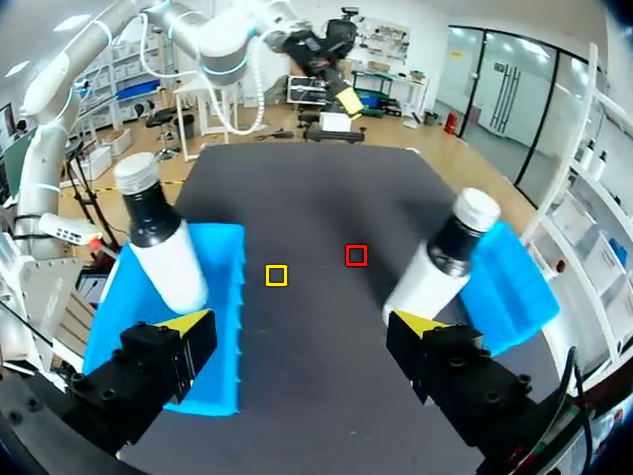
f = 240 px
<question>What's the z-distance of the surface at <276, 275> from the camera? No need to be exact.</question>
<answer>34 cm</answer>
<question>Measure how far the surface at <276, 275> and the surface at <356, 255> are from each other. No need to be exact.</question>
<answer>13 cm</answer>
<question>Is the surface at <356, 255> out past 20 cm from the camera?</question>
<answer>yes</answer>
